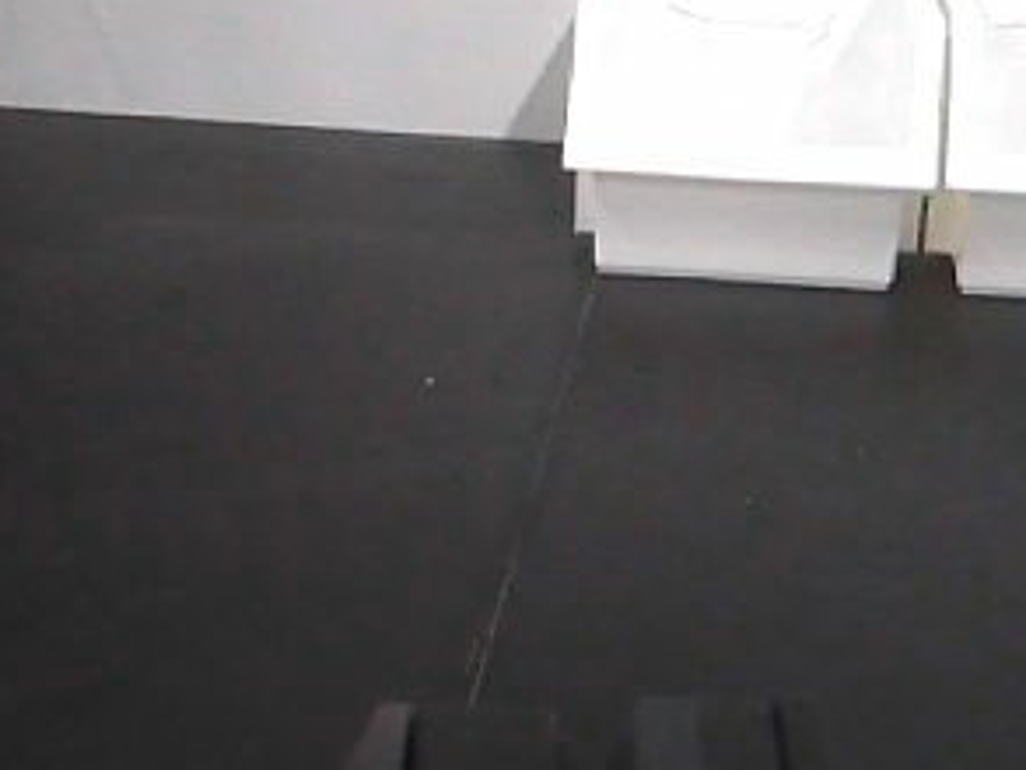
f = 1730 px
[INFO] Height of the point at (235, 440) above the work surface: 0 cm
